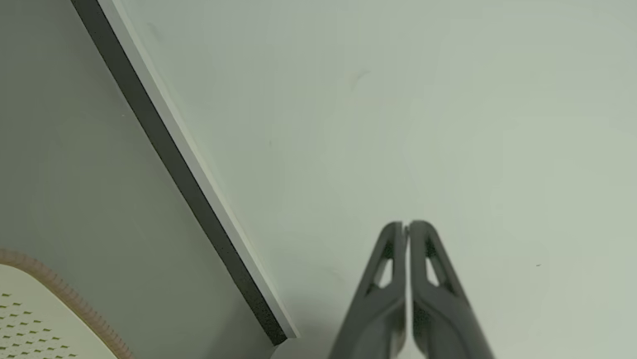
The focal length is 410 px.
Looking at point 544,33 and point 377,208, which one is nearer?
point 544,33

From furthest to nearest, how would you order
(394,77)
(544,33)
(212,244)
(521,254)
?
(212,244) > (521,254) > (394,77) > (544,33)

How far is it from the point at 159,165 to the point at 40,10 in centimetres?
25.0

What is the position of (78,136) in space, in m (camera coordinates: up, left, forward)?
(0.055, 0.301, 0.575)

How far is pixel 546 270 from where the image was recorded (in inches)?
25.95

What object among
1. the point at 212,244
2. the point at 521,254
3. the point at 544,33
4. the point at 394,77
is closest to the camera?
the point at 544,33

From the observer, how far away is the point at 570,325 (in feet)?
2.33

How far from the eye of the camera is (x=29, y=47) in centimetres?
53.1

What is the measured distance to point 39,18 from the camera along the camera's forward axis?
546 millimetres

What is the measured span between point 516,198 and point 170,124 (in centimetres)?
55.1

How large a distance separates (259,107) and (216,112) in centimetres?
7.2

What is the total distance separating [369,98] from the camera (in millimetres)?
575

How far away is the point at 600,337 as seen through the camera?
2.325 feet

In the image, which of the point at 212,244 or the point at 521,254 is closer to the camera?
the point at 521,254

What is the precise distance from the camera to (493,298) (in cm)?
72.4

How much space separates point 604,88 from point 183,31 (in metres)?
0.57

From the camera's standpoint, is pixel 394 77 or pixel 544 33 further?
pixel 394 77

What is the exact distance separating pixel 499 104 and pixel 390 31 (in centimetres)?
17.8

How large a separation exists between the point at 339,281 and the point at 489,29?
52.9cm

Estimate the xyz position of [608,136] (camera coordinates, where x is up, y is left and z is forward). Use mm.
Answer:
(60, -398, 503)

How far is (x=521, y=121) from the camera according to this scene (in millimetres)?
529

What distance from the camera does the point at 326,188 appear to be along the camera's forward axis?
0.68 m

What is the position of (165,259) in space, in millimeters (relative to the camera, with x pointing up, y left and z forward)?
(-122, 230, 676)
